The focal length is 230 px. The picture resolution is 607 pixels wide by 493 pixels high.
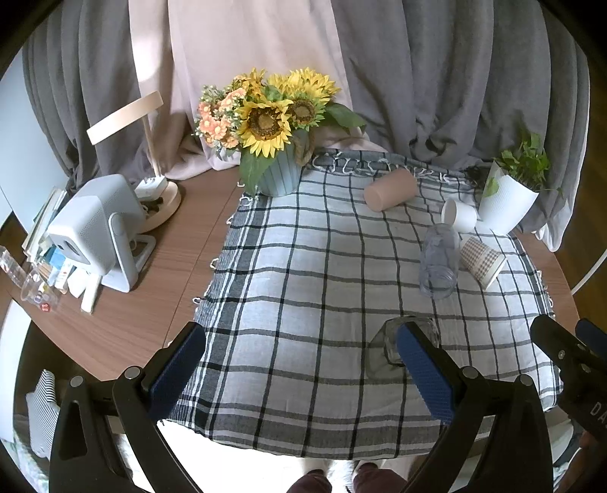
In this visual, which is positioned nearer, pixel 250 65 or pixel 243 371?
pixel 243 371

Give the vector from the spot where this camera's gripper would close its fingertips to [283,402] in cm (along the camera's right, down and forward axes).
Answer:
(-2.1, 14.6, 12.0)

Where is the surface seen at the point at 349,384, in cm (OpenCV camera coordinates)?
(6.2, 16.2, 26.2)

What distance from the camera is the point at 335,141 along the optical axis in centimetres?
54.9

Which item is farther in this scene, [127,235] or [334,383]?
[127,235]

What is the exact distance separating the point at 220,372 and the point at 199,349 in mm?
219

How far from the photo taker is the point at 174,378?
72 millimetres

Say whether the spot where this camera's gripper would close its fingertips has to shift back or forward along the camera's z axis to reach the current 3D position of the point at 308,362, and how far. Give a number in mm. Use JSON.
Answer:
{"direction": "forward", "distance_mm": 153}

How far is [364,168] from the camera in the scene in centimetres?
55.7

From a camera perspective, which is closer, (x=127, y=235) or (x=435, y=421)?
(x=435, y=421)

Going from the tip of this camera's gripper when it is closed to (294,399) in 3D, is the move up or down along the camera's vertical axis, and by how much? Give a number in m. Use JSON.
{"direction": "down", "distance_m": 0.142}

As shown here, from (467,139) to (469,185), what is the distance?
150mm

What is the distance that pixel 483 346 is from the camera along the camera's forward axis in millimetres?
267

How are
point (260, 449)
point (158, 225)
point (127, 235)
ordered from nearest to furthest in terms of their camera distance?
point (260, 449), point (127, 235), point (158, 225)

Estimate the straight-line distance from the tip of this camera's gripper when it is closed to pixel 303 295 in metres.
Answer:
0.22

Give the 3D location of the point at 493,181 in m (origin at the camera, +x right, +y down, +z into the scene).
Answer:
(0.410, -0.161, 0.349)

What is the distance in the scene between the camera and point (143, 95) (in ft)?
1.28

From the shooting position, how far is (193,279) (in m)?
0.38

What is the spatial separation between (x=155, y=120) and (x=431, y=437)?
870 millimetres

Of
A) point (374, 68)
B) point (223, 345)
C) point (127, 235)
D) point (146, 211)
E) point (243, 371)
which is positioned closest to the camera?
point (243, 371)

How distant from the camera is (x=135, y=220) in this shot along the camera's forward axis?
1.143 ft

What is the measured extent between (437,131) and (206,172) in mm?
644

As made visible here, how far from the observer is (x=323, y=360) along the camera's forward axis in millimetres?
285

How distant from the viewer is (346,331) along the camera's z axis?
0.31m

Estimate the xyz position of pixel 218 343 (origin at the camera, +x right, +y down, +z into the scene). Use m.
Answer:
(-0.117, 0.121, 0.301)

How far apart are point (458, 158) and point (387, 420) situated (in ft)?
2.00

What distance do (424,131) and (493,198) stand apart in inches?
9.18
